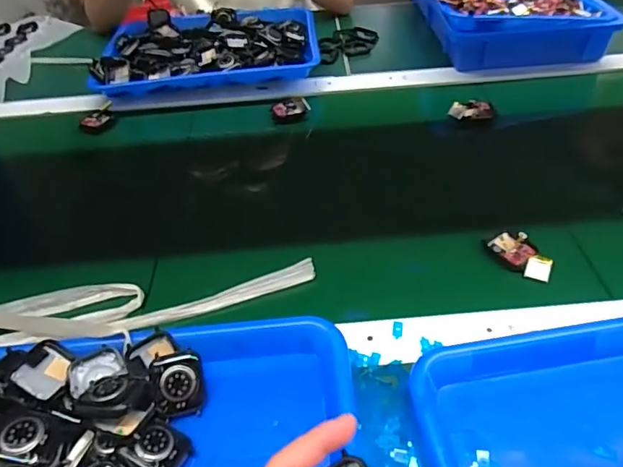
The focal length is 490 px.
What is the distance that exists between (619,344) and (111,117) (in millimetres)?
639

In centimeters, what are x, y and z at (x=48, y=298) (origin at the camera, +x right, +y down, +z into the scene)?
(-23.9, 5.9, 45.6)

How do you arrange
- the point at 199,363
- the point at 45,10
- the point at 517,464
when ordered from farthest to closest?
1. the point at 45,10
2. the point at 199,363
3. the point at 517,464

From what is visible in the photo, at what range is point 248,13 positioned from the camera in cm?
81.0

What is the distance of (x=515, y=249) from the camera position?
457 millimetres

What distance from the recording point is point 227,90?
0.694 m

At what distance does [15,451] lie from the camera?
323mm

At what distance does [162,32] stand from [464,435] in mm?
730

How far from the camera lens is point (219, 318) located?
0.431m

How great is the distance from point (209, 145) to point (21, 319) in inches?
24.39

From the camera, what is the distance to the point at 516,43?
0.663 metres

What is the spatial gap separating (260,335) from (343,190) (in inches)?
27.69

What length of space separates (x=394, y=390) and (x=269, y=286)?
14.5cm

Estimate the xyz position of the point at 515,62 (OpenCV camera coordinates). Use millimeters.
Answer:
(292, -244, 685)

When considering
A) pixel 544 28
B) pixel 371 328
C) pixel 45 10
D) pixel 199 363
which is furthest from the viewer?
pixel 45 10

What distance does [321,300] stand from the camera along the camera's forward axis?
0.456 metres

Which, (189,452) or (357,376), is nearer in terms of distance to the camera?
(189,452)

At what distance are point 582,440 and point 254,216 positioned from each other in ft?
2.776

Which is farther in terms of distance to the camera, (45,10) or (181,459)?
(45,10)

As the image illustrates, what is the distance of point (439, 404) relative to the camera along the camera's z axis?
0.359m

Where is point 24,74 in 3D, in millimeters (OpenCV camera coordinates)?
(-449, -249, 769)

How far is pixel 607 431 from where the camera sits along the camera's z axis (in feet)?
1.116

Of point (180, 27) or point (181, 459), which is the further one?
point (180, 27)
